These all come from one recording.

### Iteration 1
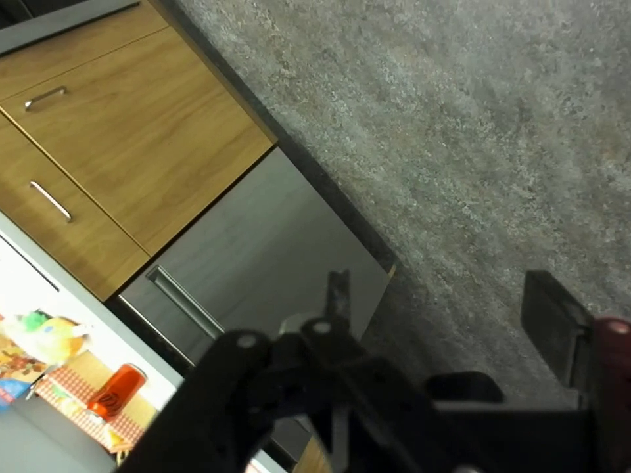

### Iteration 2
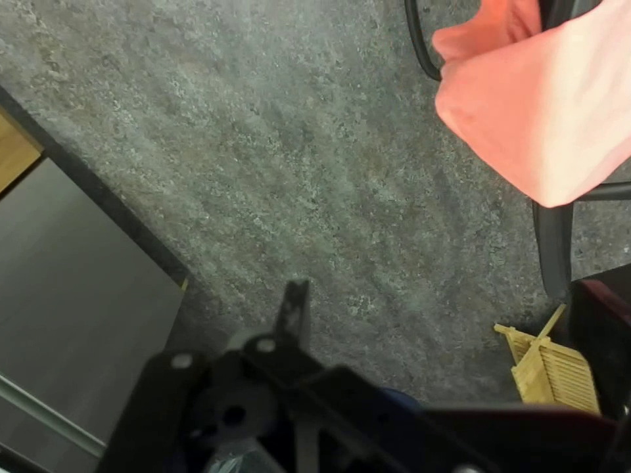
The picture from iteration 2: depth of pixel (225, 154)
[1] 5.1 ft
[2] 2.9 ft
[1]
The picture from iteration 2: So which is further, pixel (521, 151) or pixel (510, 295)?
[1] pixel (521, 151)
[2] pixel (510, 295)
[2]
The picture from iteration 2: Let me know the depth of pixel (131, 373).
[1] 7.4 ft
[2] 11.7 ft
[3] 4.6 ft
[3]
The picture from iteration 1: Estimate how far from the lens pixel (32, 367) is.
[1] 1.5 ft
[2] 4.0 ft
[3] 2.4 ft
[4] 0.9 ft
[2]
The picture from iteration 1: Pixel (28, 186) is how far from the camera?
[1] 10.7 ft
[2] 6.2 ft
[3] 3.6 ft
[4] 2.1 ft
[3]
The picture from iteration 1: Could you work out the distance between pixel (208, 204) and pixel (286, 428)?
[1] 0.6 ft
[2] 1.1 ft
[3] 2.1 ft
[3]
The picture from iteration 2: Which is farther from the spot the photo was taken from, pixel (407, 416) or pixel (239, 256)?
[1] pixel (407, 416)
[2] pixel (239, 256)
[2]
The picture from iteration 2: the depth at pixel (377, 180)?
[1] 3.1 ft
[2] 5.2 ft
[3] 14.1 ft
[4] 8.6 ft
[2]
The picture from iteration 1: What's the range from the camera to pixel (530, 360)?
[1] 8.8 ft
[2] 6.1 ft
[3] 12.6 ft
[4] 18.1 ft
[2]
